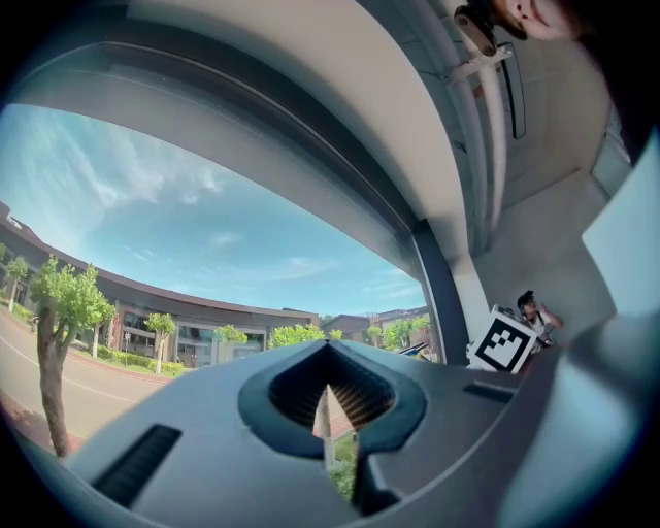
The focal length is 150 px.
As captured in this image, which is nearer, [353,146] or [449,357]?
[353,146]

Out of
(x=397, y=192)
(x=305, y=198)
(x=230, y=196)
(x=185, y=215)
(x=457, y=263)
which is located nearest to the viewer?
(x=185, y=215)

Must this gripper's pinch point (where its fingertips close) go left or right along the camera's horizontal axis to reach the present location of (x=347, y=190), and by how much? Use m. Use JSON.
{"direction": "right", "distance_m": 0.081}

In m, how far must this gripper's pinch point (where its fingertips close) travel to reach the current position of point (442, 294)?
0.842

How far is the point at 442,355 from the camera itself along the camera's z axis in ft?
1.978

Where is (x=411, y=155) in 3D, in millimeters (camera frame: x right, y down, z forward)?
(342, -442, 500)

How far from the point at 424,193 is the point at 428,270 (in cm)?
41.3

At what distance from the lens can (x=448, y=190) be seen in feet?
2.090

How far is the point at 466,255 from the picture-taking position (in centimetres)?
126.2

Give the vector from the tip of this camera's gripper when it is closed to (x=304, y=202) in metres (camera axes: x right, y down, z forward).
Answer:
(-0.092, -0.294, 0.458)

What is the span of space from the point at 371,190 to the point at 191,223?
0.667 m

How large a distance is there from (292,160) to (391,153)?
15.22 inches

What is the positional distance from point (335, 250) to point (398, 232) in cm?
48.9

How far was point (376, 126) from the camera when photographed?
413 mm

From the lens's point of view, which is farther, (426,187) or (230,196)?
(426,187)

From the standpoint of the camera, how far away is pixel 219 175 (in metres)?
0.397

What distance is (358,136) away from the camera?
1.489ft

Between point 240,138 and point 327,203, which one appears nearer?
point 240,138

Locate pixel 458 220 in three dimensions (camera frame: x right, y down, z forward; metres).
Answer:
(0.882, -0.304, 0.839)

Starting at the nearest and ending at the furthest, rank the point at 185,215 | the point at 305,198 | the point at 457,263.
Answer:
the point at 185,215 < the point at 305,198 < the point at 457,263

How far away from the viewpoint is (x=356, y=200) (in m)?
0.709

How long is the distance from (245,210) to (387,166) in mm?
576

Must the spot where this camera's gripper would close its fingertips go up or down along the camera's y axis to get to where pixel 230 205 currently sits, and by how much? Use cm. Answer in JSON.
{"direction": "up", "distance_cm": 24.1}

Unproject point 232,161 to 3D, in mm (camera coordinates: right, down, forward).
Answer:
(-297, -330, 394)

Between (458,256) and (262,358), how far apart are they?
6.143ft

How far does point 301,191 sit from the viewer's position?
0.558 meters

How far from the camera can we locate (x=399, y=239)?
945 mm
